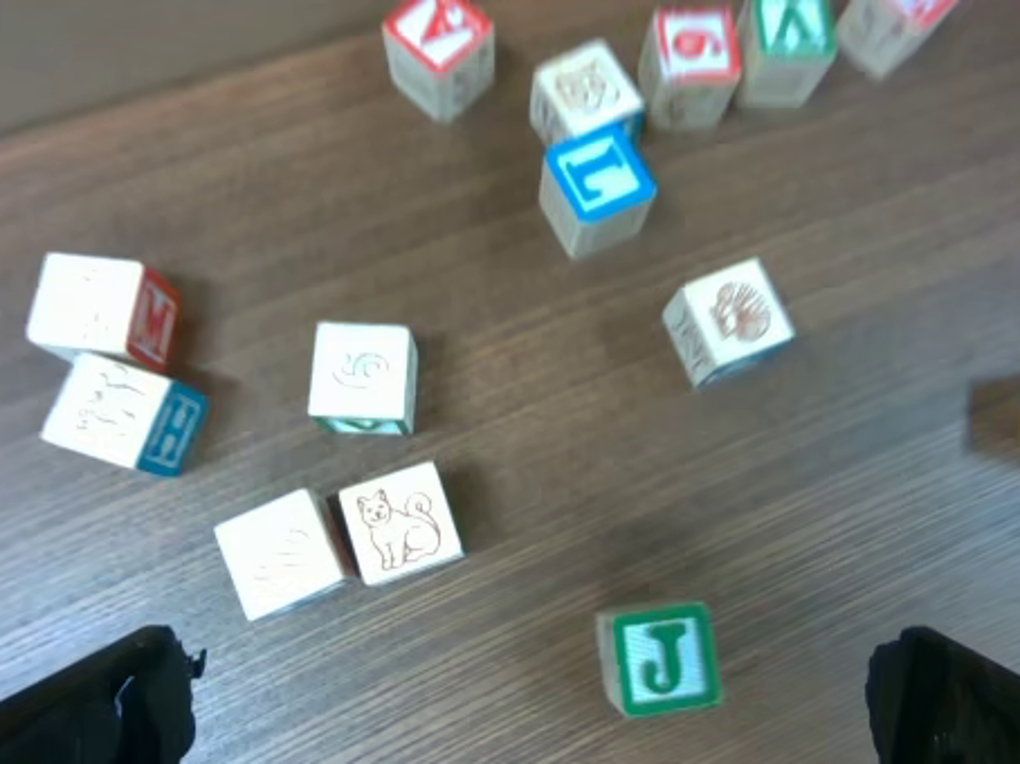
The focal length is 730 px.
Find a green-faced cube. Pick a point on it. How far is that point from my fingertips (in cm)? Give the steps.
Where the fingertips would meet: pixel (537, 664), depth ≈ 9.5 cm
Green-faced cube: pixel (654, 639), depth ≈ 21.7 cm
Forward = object depth − fingertip depth = 21.7 − 9.5 = 12.2 cm
Right of the fingertips ≈ 3.4 cm
Down from the fingertips ≈ 3.6 cm
Total distance = √(forward² + right² + down²) = √(12.2² + 3.4² + 3.6²) = 13.2 cm
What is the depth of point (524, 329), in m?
0.270
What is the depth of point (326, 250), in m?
0.272
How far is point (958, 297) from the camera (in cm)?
28.5
